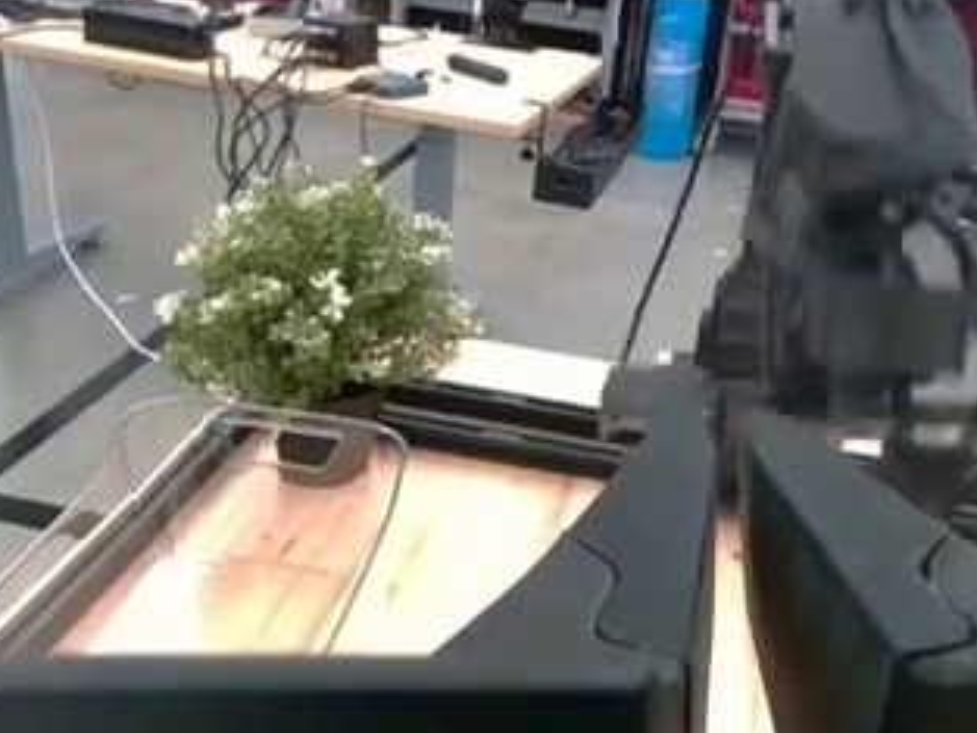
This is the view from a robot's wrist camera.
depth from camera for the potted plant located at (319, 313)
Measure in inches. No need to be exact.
Around 24 in.
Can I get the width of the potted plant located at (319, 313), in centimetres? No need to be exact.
Around 18 cm.
